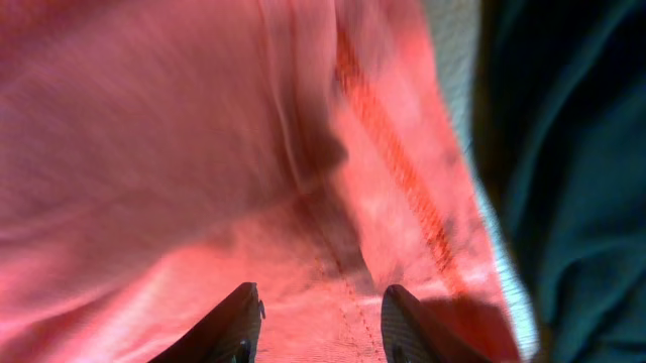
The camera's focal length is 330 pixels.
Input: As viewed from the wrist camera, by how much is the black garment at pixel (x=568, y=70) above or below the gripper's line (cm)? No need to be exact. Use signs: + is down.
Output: -6
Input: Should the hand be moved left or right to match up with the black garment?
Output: right
